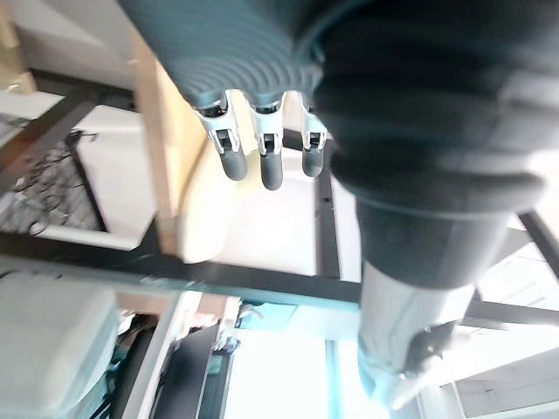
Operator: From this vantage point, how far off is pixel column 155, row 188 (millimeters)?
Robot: 153
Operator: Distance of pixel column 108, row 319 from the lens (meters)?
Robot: 0.855
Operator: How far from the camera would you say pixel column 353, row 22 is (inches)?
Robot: 1.6
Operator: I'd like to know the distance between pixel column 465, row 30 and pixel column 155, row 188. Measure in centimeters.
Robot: 15.5
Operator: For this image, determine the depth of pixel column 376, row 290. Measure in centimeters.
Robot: 7.0
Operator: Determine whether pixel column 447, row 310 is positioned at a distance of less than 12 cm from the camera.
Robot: Yep
